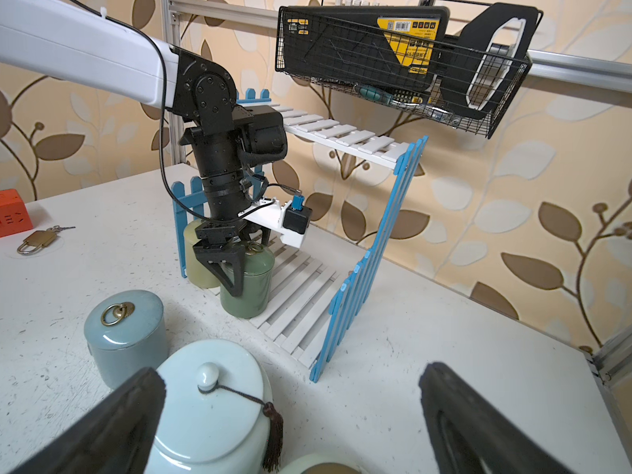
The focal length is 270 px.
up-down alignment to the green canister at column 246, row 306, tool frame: down 7.9 inches
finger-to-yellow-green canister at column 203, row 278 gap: 14.4 inches
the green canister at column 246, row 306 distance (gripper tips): 13.4 inches
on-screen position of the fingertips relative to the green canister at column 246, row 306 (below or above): below
